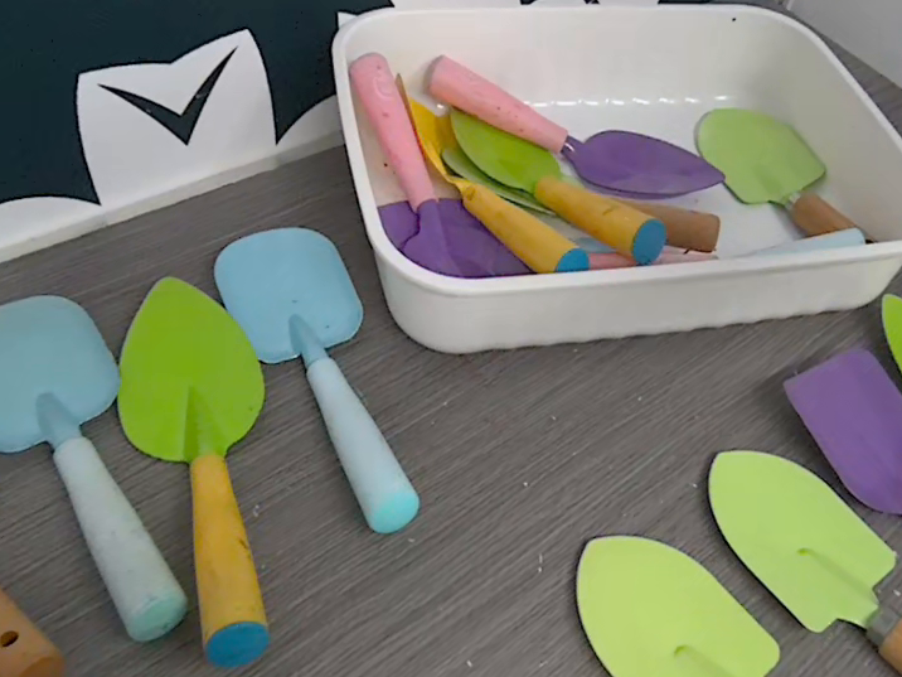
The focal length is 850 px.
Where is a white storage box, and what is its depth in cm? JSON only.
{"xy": [614, 68], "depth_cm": 62.3}
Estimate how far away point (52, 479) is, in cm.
40.1
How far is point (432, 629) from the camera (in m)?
0.382
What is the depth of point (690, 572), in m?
0.413
